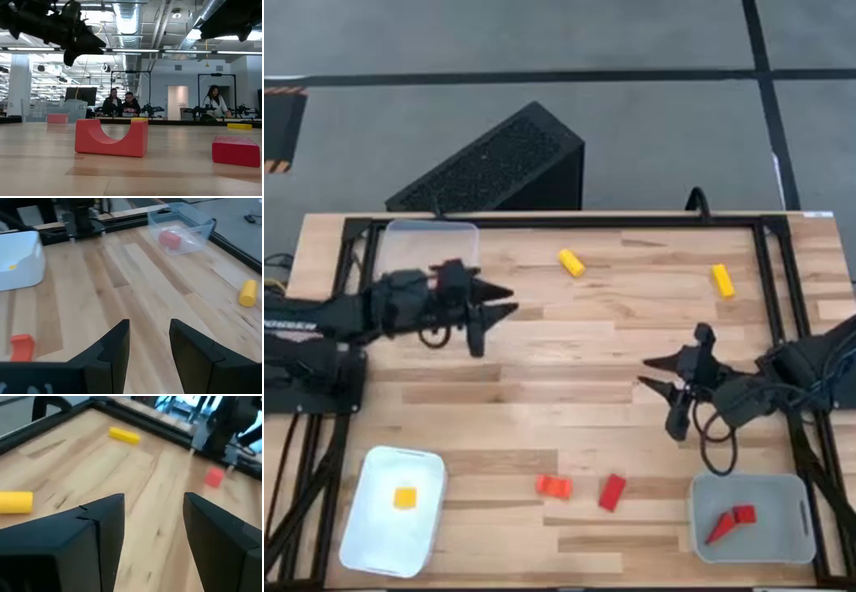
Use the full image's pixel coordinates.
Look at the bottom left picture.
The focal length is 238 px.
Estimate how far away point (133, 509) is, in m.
0.403
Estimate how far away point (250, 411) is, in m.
0.547
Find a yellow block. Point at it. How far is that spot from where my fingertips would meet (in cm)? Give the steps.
Where the fingertips would meet: at (154, 504), depth ≈ 11.0 cm
Yellow block: at (6, 502), depth ≈ 31.3 cm
Ahead = object depth - fingertip depth = 31.3 - 11.0 = 20.3 cm
Right of the fingertips ≈ -17.8 cm
Down from the fingertips ≈ 3.4 cm
Straight-line distance = √(ahead² + right² + down²) = √(20.3² + (-17.8)² + 3.4²) = 27.2 cm
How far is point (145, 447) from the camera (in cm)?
59.0
